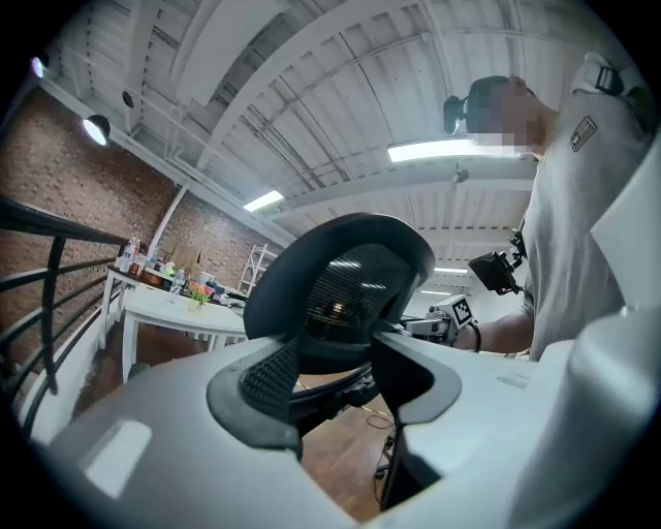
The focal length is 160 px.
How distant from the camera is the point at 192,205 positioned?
258.5 cm

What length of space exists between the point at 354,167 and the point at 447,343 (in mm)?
2418

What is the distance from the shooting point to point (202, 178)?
236.2 cm

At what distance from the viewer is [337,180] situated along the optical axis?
2460 mm

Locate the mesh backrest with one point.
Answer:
(346, 280)

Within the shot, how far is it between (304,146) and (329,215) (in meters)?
1.759

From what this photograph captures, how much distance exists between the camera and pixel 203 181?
2496 mm

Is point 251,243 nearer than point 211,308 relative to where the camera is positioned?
No

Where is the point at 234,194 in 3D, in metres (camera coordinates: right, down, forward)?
(-2.460, -1.674, 3.404)

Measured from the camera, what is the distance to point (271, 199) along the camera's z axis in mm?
2378

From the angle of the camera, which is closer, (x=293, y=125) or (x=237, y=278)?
(x=293, y=125)

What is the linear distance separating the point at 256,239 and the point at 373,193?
3273mm

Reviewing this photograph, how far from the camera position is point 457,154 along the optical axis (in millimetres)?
958

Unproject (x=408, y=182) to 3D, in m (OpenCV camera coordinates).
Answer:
(0.991, -1.024, 1.792)

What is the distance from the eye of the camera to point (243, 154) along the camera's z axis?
86.47 inches

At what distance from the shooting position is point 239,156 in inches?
88.52

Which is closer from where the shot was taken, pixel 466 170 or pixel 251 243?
pixel 466 170

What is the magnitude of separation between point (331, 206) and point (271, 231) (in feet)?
7.892
